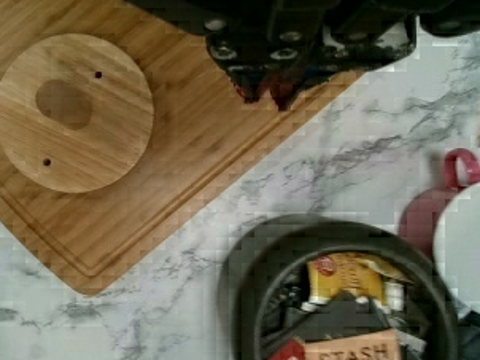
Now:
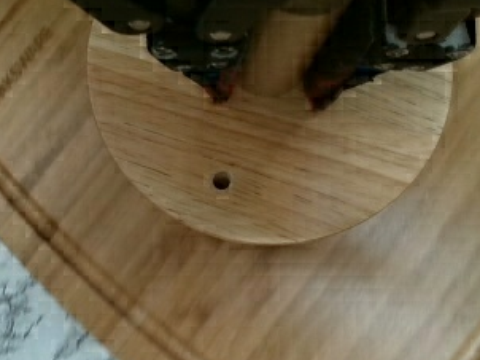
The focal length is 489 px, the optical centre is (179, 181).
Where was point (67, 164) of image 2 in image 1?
out of view
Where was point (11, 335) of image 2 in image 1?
out of view
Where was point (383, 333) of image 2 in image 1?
[106, 217]
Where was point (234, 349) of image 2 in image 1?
[42, 213]
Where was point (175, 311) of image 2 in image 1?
[19, 192]
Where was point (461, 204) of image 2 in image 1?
[151, 171]
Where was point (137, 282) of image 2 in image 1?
[4, 176]
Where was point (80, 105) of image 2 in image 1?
out of view
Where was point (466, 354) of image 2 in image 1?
[136, 231]
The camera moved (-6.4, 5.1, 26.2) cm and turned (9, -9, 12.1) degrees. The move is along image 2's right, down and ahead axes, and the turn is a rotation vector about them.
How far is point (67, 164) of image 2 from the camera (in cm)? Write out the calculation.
Match in image 1: out of view, so can't triangulate
Depth by eye ~ 23.4 cm
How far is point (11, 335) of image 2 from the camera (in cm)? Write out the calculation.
Match in image 1: out of view, so can't triangulate
Depth by eye ~ 24.6 cm
